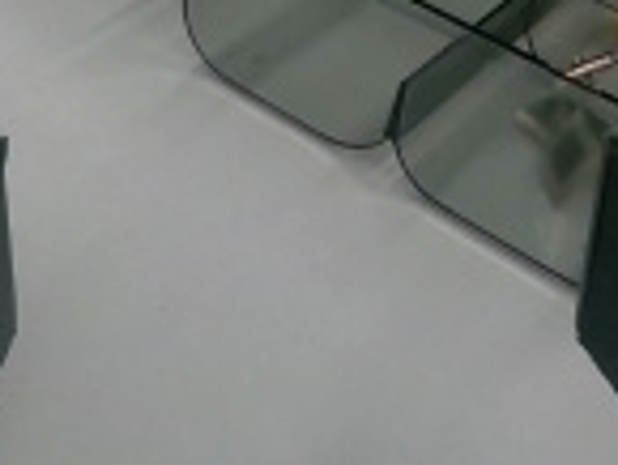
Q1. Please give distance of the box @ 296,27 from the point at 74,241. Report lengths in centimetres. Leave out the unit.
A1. 6.5

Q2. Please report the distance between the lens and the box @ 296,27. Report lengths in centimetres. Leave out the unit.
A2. 19.7

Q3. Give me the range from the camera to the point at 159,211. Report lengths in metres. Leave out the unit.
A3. 0.192

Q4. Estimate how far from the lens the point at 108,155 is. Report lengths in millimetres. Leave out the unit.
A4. 201

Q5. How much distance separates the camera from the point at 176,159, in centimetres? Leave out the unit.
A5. 20.2

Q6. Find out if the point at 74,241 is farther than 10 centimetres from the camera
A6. yes

